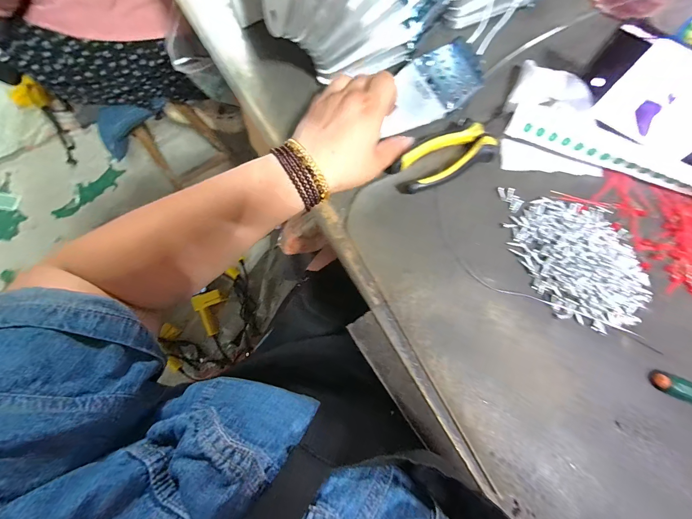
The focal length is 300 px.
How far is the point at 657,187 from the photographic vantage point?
0.303 metres

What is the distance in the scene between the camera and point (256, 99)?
331 millimetres

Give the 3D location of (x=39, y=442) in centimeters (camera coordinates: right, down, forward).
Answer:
(-14.8, 8.8, 14.5)

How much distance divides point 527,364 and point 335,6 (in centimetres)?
35.4

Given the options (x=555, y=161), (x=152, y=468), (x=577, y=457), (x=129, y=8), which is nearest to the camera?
(x=152, y=468)

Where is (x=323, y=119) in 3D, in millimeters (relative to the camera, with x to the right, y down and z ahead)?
(-19, -119, 254)

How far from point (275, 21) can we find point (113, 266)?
244mm

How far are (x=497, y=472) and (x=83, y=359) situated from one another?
1.048ft

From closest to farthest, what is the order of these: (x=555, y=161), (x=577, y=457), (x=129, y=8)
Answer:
(x=577, y=457) → (x=555, y=161) → (x=129, y=8)

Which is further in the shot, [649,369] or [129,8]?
[129,8]

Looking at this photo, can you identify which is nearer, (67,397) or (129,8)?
(67,397)

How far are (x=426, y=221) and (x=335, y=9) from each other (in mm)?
202

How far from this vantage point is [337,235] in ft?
0.985

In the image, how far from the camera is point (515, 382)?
264mm

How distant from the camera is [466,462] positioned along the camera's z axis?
0.831 feet

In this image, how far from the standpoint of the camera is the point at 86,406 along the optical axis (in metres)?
0.168

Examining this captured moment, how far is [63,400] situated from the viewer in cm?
16.4

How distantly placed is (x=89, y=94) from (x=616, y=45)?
852 millimetres

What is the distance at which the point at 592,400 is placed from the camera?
0.855 feet

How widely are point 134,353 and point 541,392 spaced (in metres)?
0.328

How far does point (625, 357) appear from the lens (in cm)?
26.9

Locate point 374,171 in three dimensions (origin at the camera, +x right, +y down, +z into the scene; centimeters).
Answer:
(2.6, -8.1, 27.6)
